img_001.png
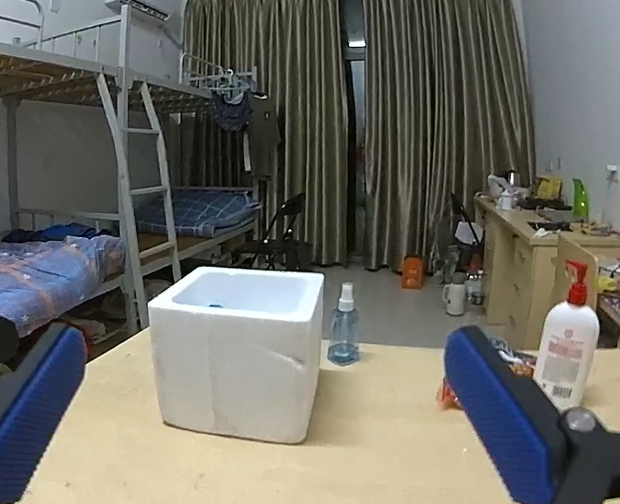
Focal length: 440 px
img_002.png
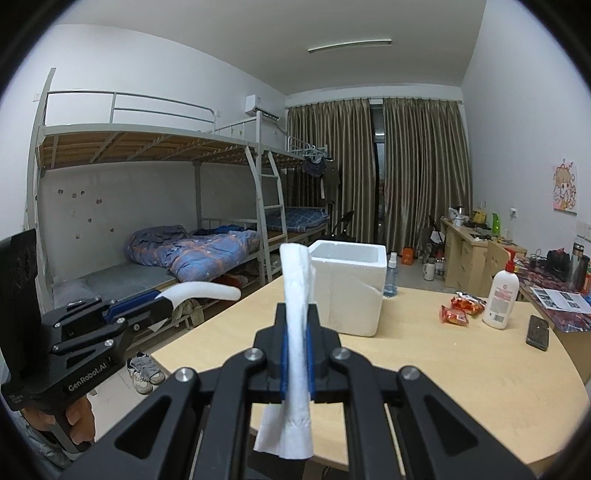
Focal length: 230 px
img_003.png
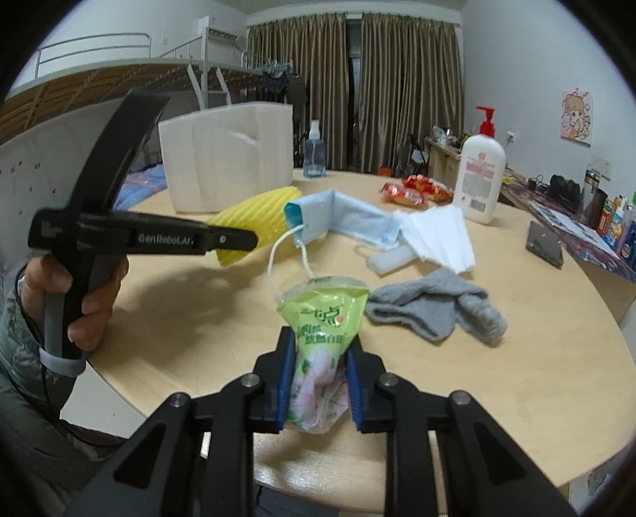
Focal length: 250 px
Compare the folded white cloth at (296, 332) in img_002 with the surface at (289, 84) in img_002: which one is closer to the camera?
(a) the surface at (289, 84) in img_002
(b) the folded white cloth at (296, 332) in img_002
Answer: (b)
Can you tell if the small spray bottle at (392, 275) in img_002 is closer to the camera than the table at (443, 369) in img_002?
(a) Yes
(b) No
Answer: (b)
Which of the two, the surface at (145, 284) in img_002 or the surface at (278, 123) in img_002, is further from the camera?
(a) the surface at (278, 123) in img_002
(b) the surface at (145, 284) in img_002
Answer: (a)
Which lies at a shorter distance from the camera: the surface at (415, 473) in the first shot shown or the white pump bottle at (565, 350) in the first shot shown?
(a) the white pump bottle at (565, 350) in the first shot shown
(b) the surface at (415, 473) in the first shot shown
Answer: (b)
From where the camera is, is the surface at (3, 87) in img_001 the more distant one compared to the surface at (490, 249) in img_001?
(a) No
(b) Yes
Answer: (a)
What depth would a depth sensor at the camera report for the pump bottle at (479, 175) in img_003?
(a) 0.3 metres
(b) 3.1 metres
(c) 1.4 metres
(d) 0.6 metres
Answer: (a)
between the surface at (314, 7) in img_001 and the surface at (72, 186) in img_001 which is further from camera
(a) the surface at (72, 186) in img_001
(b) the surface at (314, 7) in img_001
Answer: (b)
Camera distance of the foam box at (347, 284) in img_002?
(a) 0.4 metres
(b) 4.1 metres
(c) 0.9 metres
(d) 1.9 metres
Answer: (a)
